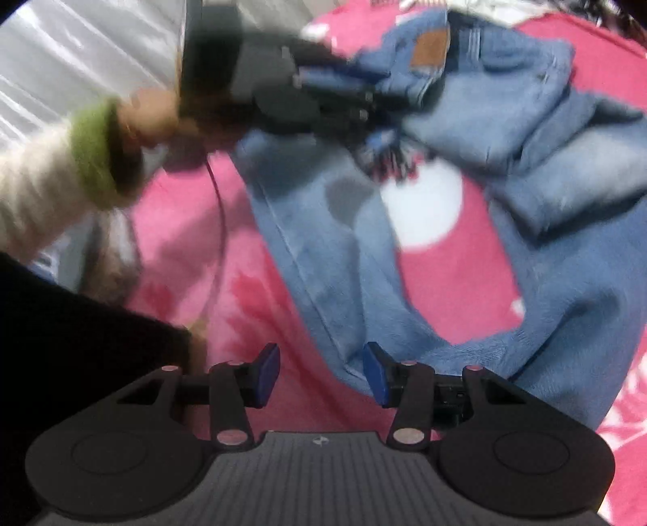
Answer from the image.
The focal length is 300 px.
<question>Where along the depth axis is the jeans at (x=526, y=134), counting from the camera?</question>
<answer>About 16.7cm</answer>
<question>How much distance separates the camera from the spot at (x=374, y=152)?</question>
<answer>About 26.6cm</answer>
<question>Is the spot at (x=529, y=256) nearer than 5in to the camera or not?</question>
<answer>No</answer>
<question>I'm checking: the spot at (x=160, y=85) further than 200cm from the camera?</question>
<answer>No</answer>
